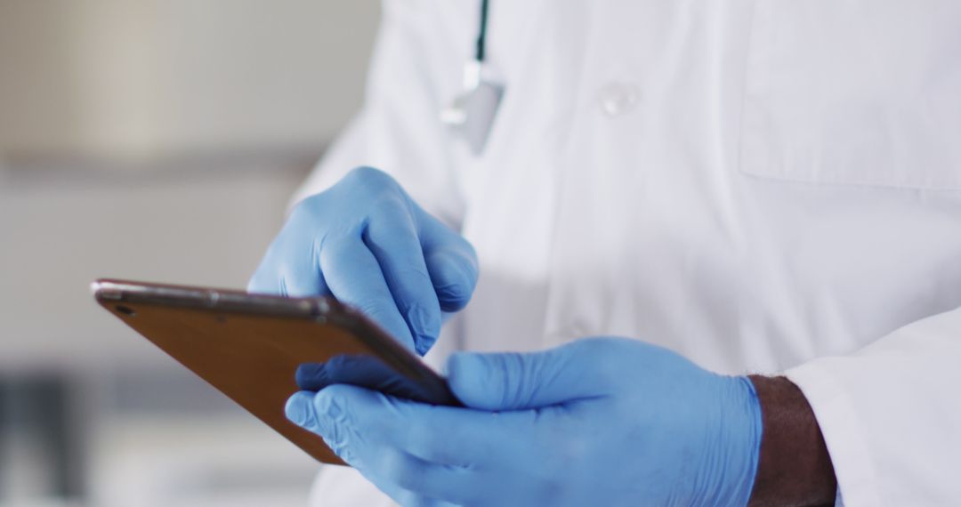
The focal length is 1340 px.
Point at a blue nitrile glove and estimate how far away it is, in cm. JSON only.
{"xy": [372, 257], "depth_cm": 71.6}
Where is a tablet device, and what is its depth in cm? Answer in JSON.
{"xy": [271, 346], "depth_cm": 60.2}
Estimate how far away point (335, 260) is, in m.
0.711
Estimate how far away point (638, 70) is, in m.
0.779
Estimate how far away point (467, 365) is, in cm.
61.0
